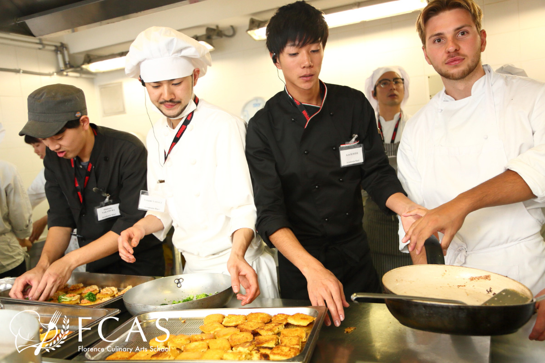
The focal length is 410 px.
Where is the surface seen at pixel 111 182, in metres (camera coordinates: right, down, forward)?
(-0.81, 0.00, 2.10)

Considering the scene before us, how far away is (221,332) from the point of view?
1095 millimetres

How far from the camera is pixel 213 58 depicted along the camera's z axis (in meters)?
5.20

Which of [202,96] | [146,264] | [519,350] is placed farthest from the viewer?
[202,96]

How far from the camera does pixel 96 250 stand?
6.05 ft

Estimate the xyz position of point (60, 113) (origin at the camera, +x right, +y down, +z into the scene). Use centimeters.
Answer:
(-99, -32, 193)

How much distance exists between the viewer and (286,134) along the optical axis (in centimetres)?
174

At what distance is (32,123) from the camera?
1916 mm

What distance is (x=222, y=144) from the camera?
173 cm

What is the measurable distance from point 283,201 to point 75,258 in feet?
3.14

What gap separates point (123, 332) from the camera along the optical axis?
45.4 inches

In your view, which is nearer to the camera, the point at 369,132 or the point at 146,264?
the point at 369,132

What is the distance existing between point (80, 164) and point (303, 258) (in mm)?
1382

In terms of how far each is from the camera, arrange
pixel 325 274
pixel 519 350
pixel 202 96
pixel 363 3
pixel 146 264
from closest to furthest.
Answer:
pixel 519 350
pixel 325 274
pixel 146 264
pixel 363 3
pixel 202 96

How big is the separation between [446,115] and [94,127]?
1703 mm

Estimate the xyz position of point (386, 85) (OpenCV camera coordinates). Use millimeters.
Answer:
(1017, -859, 3695)

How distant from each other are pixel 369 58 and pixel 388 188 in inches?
126

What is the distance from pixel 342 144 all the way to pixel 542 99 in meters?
0.72

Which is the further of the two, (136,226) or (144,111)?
(144,111)

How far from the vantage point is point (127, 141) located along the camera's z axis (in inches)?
84.1

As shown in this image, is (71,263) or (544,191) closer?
(544,191)

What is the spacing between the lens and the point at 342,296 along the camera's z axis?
1.20 meters

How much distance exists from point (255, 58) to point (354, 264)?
147 inches
